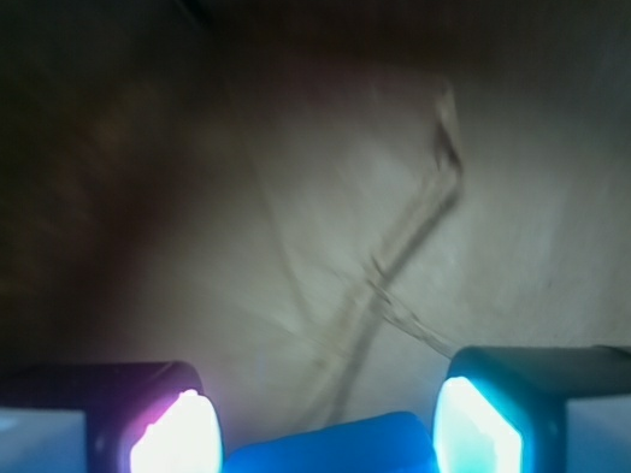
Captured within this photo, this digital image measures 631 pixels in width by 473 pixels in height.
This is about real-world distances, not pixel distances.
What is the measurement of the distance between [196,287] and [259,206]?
3.0cm

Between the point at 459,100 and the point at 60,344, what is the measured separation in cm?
13.9

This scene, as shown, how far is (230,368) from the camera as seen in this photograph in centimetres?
10.8

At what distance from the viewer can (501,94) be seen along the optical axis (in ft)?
0.361

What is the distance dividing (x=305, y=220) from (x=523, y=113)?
0.067 meters

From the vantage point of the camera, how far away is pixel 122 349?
0.372 feet

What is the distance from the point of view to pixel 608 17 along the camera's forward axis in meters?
0.093

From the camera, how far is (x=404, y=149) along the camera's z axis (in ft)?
0.367

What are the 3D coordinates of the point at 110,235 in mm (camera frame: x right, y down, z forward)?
(-64, -1, 121)

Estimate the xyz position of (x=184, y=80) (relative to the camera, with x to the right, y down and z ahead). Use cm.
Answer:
(-4.2, -5.0, 12.5)

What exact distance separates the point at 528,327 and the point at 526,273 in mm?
14

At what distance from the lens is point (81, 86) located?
0.349ft

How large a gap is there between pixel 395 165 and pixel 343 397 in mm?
64

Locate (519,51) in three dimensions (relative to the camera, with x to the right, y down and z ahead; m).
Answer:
(0.055, -0.050, 0.105)

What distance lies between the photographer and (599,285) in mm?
99

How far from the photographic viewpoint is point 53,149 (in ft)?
0.357

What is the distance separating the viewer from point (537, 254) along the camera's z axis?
0.103 meters

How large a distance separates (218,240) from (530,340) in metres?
0.089
